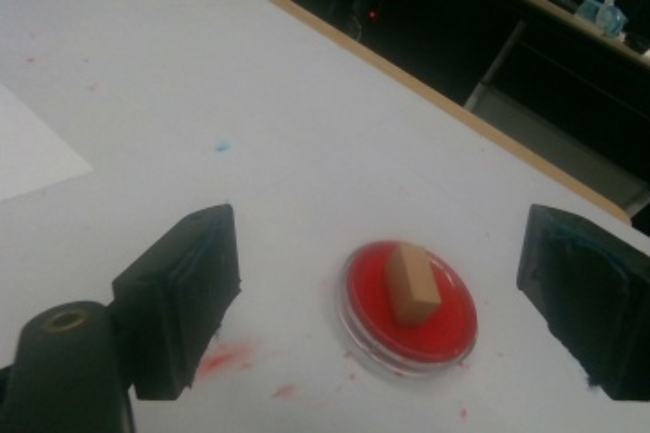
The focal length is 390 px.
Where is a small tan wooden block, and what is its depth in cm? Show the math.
Location: (414, 291)
Edges: (402, 243), (421, 322)
Size in pixels = sqrt((421 - 402)^2 + (322 - 243)^2) = 81 px
Real size ≈ 4.0 cm
Distance = focal length * real size / size in pixels = 390 * 4.0 / 81 = 19.3 cm
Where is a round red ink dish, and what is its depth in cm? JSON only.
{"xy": [416, 350], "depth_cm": 18.5}
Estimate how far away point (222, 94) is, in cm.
30.9
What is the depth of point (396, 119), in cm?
38.5
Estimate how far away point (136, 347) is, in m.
0.066
